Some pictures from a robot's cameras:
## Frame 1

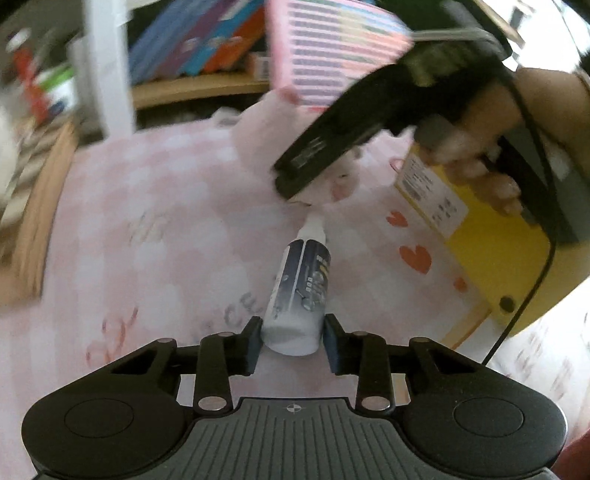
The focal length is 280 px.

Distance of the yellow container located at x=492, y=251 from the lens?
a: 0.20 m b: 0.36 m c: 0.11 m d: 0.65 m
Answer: a
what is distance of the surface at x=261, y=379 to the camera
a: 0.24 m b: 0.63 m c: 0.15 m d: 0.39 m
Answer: c
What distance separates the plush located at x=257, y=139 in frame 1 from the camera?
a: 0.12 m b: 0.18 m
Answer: b
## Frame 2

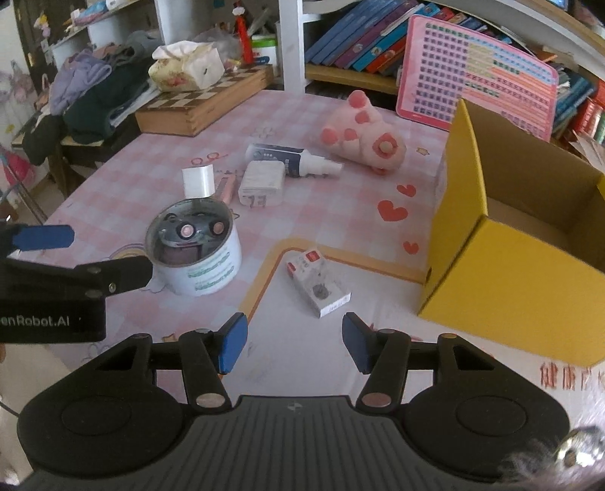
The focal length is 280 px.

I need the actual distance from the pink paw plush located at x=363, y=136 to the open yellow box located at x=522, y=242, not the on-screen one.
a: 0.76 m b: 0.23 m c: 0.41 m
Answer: b
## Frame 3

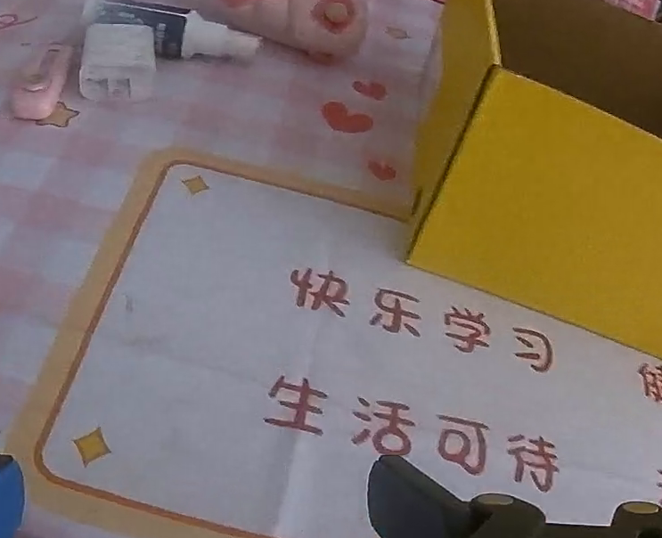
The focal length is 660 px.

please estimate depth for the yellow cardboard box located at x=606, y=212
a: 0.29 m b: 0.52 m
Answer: a
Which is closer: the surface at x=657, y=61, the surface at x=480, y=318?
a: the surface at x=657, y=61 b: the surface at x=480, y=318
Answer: b
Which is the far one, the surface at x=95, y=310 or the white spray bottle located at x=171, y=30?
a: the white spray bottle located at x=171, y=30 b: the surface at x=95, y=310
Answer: a
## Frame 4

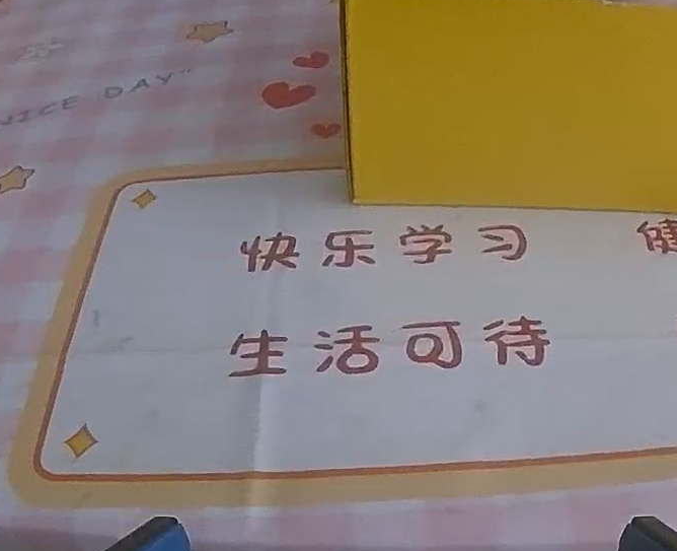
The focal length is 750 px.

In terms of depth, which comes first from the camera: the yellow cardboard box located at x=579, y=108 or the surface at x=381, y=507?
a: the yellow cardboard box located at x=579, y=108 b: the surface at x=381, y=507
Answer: b
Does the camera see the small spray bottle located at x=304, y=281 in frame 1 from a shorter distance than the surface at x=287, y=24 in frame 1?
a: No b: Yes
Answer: b
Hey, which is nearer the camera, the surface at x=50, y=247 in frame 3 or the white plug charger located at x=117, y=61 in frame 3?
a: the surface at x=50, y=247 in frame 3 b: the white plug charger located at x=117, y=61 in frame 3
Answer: a
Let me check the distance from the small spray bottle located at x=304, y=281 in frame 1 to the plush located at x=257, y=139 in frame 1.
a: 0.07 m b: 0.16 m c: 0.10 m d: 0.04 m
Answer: c
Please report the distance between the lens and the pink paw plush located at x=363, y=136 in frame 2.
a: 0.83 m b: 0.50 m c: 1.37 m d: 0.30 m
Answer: d
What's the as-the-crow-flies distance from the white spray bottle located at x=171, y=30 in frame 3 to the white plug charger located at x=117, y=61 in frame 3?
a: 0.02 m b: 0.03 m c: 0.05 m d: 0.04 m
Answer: c
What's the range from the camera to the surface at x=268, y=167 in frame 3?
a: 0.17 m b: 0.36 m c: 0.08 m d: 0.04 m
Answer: b
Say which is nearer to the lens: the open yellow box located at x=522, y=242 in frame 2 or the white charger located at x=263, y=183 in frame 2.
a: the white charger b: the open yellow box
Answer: b
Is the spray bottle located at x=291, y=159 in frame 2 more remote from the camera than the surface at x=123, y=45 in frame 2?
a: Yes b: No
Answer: b
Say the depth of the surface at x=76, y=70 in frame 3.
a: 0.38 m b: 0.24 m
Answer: a
